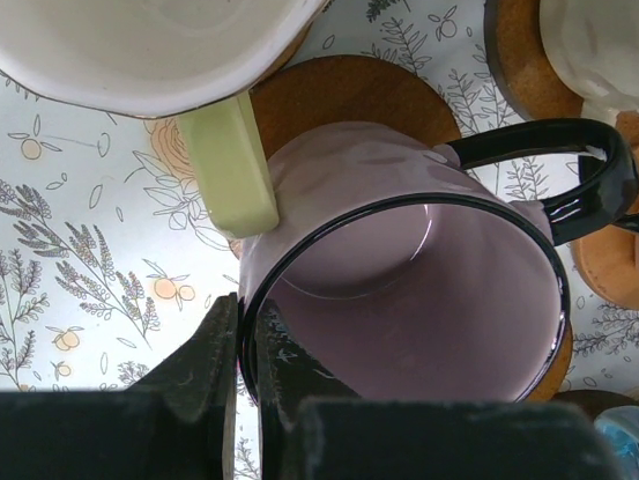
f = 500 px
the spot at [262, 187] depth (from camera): 11.7 cm
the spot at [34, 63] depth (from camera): 9.2 cm
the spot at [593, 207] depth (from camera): 13.8 cm
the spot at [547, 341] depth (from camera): 14.2 cm
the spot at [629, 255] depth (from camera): 24.7 cm
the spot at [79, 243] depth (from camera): 22.7 cm
